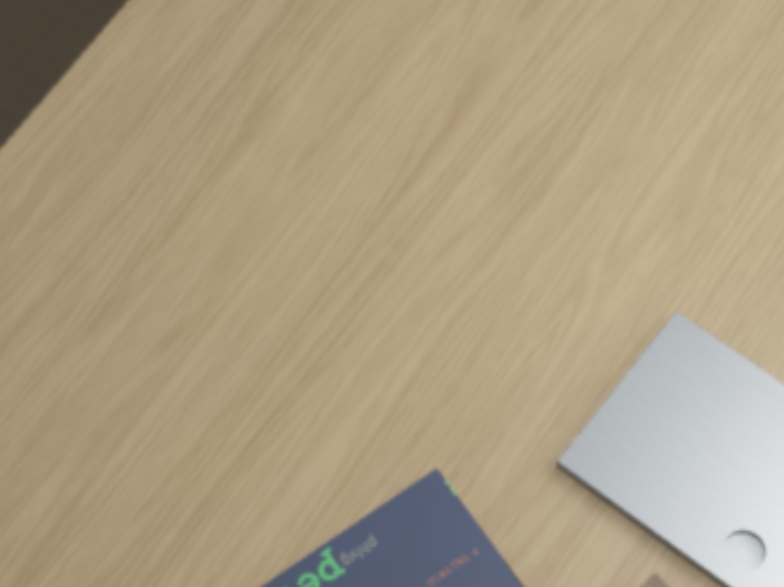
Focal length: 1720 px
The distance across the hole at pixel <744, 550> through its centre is 1.8 cm.
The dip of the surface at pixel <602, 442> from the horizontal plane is 0°.
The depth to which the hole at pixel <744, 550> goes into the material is 0.6 cm.
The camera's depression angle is 66°.
